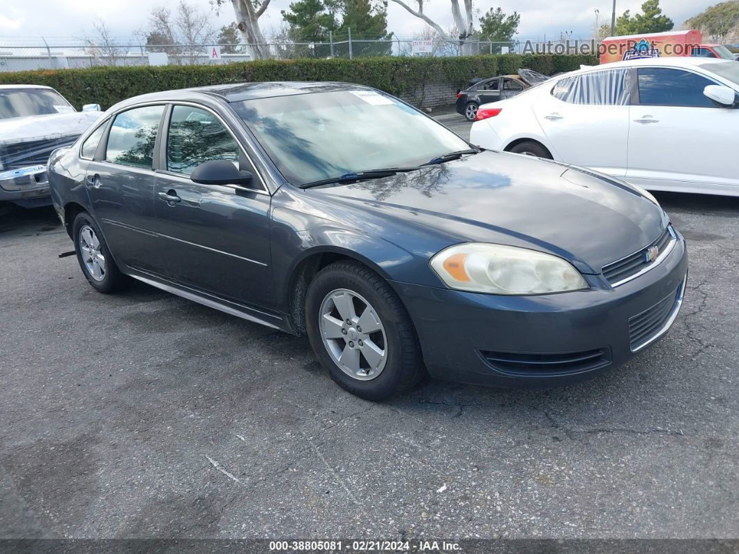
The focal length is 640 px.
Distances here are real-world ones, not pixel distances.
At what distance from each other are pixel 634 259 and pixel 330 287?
145 cm

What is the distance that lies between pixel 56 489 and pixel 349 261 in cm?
163

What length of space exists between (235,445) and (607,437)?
5.48ft

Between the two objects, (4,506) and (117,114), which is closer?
(4,506)

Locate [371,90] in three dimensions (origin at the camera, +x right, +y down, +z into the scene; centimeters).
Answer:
(2, -134, 460)

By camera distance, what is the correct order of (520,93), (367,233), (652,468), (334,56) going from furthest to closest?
(334,56)
(520,93)
(367,233)
(652,468)

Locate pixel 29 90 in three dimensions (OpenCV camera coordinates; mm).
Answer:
(-4980, -2738, 9398)

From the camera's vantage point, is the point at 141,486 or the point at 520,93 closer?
the point at 141,486

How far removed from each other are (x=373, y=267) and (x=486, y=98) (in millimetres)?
16823

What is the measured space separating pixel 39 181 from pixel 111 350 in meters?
4.68

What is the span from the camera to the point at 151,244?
4316mm

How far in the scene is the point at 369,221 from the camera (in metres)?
3.06

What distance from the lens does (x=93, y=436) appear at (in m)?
3.14

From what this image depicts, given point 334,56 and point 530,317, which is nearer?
point 530,317

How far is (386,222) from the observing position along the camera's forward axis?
3018 millimetres

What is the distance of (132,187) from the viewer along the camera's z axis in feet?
14.3

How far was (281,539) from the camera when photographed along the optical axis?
2.35 m

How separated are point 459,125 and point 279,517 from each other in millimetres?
16756

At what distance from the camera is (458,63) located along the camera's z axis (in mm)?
25719

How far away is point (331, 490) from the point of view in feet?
8.53

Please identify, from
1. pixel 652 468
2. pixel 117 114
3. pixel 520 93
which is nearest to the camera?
pixel 652 468

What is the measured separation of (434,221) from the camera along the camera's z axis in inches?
117

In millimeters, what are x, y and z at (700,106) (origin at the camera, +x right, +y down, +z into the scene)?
(3173, -1638, 6152)
